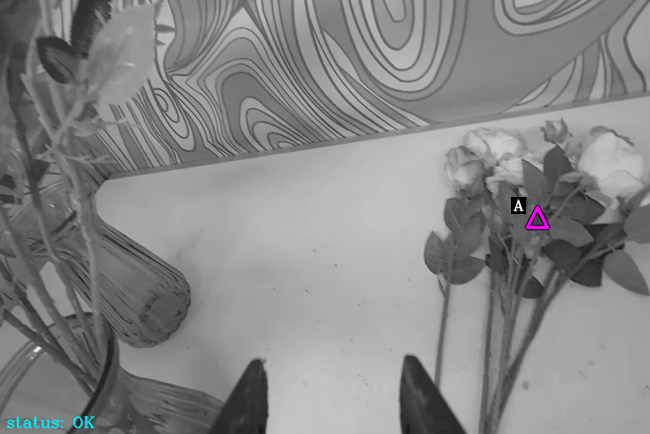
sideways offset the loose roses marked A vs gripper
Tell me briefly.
I'd say 24.9 centimeters to the right.
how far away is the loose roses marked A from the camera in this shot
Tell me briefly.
I'd say 42.1 centimeters.
